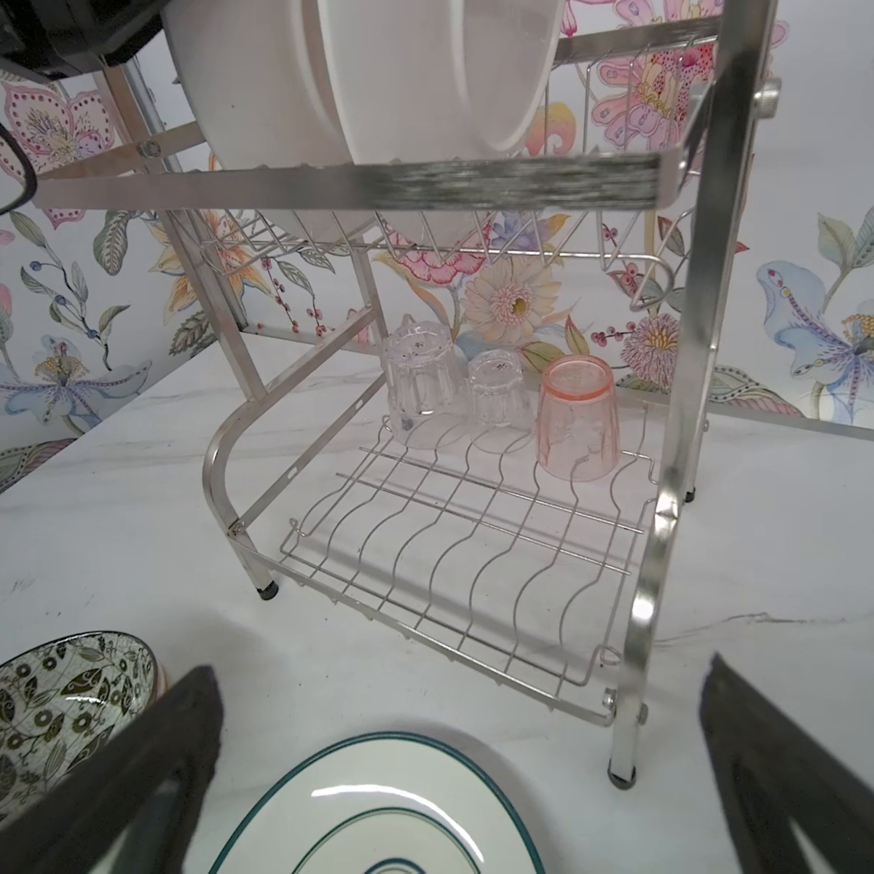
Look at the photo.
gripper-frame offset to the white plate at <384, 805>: Left: 4 centimetres, then down: 25 centimetres, then forward: 11 centimetres
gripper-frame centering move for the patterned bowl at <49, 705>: Left: 26 centimetres, then down: 22 centimetres
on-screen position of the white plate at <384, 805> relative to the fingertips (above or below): Below
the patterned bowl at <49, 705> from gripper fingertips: 37 centimetres
